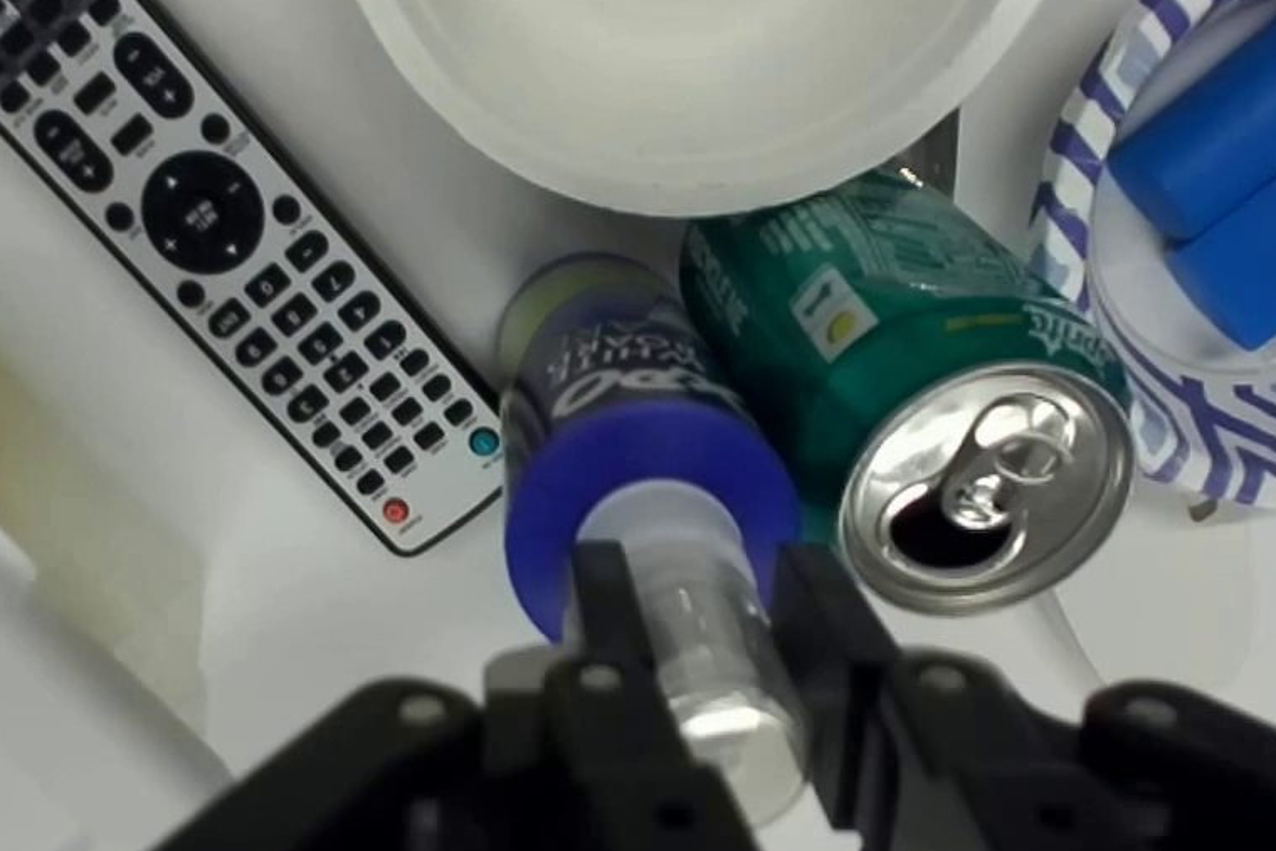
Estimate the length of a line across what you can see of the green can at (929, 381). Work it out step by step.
Actual size ≈ 9.4 cm
Opposite edges: (823, 193), (1046, 587)
Size in the image = √((1046 − 823)² + (587 − 193)²) = 453 px
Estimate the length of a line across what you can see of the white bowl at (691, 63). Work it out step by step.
Actual size ≈ 12.5 cm
Opposite edges: (385, 47), (1006, 47)
Size in the image = 1006 − 385 = 621 px
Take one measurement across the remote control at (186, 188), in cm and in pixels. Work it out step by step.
Actual size ≈ 4.8 cm
Opposite edges: (114, 256), (257, 123)
Size in the image = √((257 − 114)² + (256 − 123)²) = 195 px
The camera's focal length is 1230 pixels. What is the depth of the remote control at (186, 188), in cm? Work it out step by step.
Depth = focal length × actual size / size in the image = 1230 × 4.8 / 195 = 30.3 cm
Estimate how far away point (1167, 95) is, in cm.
30.5
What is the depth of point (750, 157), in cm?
26.6
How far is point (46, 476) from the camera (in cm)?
34.2
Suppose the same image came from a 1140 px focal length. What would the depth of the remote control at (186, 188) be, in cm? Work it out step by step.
Depth = focal length × actual size / size in the image = 1140 × 4.8 / 195 = 28.1 cm
